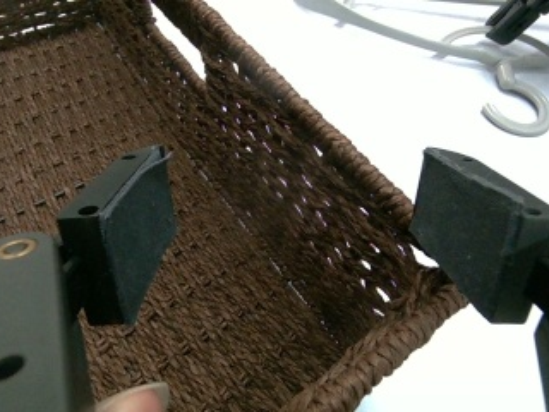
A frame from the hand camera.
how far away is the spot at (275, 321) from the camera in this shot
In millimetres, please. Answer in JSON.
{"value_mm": 207}
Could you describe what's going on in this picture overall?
A gripper with two dark, padded jaws is positioned around the rim of a brown woven basket, with one jaw on either side of the edge. The basket sits on a white surface, and a grey object with a hook lies beyond it at the upper right. A bit of a fingertip shows at the bottom edge.
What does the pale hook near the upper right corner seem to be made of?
Grey plastic, by the look of it.
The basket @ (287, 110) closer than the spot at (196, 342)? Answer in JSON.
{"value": true}
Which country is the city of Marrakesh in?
Marrakesh is in Morocco.
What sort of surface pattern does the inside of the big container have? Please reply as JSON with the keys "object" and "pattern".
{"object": "container", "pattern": "woven"}
